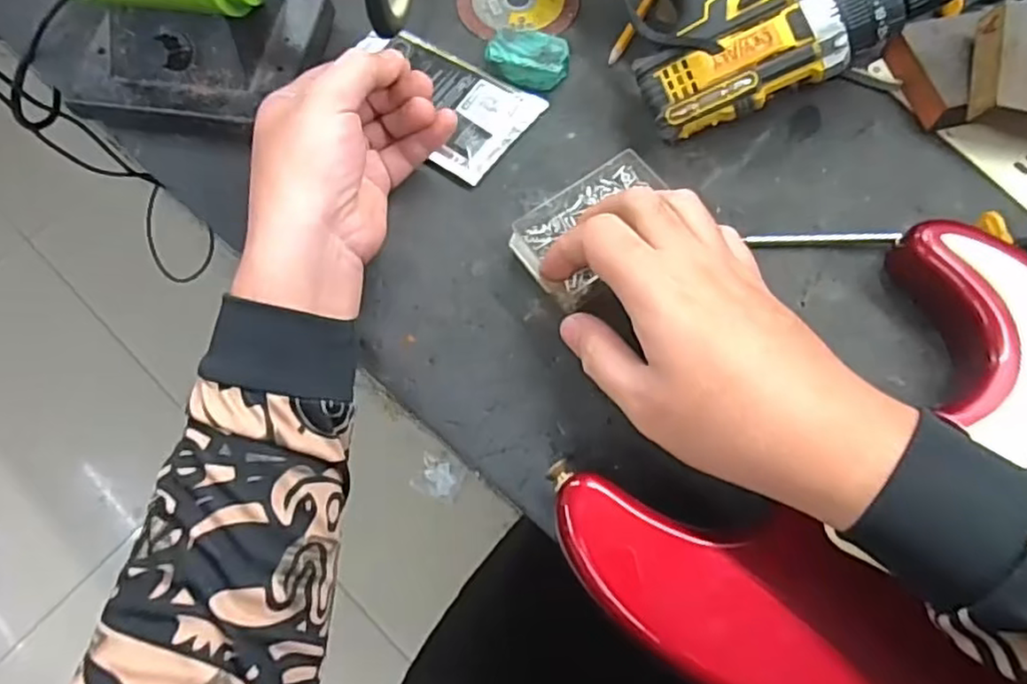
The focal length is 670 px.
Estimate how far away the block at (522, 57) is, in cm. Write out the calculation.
Endpoints: (484, 59), (569, 59)
Actual span ≈ 5.8 cm
Span in pixels = 569 − 484 = 85 px
Distance from the camera = focal length × actual span / span in pixels = 670 × 5.8 / 85 = 45.7 cm
